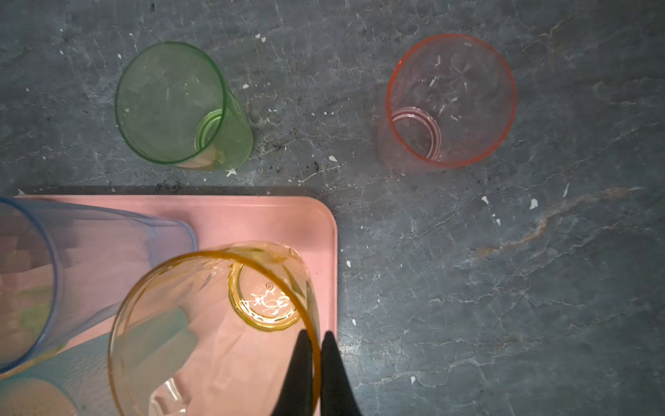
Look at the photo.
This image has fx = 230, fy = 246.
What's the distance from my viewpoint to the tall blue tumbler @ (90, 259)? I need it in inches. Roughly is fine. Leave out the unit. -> 5
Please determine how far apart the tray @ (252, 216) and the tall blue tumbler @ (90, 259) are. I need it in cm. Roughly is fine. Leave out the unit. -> 13
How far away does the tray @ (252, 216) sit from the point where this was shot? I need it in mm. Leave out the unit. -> 249
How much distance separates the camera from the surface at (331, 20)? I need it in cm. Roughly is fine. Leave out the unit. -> 25
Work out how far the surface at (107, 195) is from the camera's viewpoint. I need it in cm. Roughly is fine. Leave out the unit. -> 26
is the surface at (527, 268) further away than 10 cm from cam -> Yep
